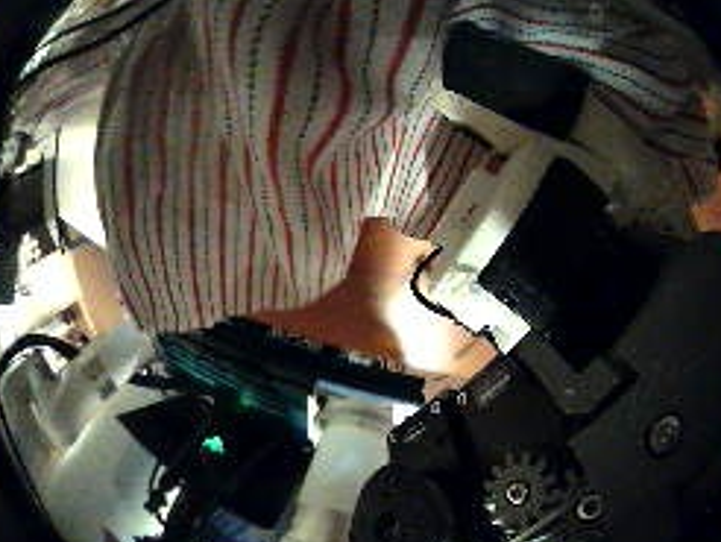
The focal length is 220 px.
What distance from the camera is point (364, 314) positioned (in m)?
0.125

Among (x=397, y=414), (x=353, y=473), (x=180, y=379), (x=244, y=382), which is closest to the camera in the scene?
(x=353, y=473)

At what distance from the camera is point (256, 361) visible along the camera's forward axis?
0.850ft

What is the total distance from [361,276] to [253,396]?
0.315 meters

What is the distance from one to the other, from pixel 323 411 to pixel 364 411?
54 mm

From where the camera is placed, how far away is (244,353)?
262 mm

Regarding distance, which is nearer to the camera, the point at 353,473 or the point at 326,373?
the point at 353,473

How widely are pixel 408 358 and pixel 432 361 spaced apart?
0.015 m

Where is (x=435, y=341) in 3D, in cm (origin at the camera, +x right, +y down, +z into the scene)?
(4.4, 4.1, 12.2)

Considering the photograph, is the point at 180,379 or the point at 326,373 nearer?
the point at 326,373

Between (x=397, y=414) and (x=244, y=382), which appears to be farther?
(x=244, y=382)

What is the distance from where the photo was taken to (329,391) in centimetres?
23.8

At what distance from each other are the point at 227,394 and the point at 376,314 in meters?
0.366

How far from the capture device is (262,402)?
11.74 inches

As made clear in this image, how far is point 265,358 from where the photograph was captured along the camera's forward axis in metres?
0.259

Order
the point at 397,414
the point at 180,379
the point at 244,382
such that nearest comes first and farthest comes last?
the point at 397,414
the point at 244,382
the point at 180,379

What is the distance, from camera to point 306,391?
254mm

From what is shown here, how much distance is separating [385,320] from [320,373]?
17.0 centimetres

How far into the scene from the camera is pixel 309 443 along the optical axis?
0.984 ft

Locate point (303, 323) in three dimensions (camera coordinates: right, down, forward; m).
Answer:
(-0.037, 0.034, 0.139)

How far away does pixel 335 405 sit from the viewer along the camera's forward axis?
9.50 inches

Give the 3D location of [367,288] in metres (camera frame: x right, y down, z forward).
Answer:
(0.004, 0.009, 0.118)

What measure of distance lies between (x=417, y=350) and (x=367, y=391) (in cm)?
14.2
